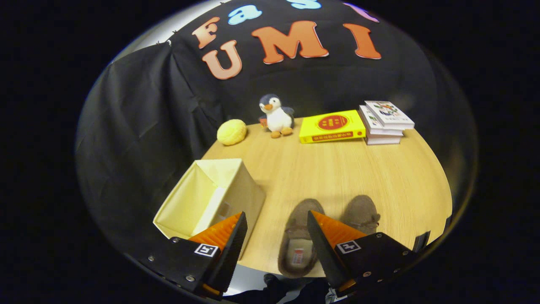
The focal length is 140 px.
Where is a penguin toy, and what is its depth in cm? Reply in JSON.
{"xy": [276, 115], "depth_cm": 63.1}
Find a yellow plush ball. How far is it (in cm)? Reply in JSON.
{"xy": [231, 131], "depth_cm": 69.1}
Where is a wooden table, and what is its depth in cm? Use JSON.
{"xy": [358, 177], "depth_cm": 35.8}
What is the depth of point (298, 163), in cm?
48.9
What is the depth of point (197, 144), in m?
1.090
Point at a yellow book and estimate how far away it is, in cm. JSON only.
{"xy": [331, 126], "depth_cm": 51.2}
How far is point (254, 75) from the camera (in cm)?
71.9
